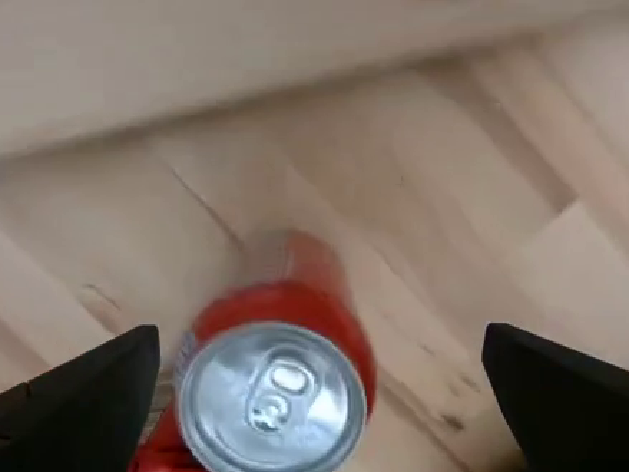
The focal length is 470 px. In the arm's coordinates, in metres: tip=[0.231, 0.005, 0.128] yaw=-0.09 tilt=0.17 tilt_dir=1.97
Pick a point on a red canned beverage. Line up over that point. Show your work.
Red canned beverage: pixel (275, 372)
Where the gripper would land: (326, 307)
Error right in the image ≈ -0.014 m
Error up in the image ≈ -0.015 m
Image right, in the arm's axes = (cos(yaw), sin(yaw)) = (cos(-0.09), sin(-0.09)) = (0.996, -0.090)
Image up, in the arm's axes = (-sin(yaw), cos(yaw)) = (0.090, 0.996)
Move = error right · image right + error up · image up = -0.014 · (0.996, -0.090) + (-0.015) · (0.090, 0.996) = (-0.015, -0.014) m
Goal = tip + move = (0.231, 0.005) + (-0.015, -0.014) = (0.216, -0.009) m
Length of the move = √((-0.015)² + (-0.014)²) = 0.021 m
Lined up already (within 0.02 m)? 0.021 ≥ 0.02, so no
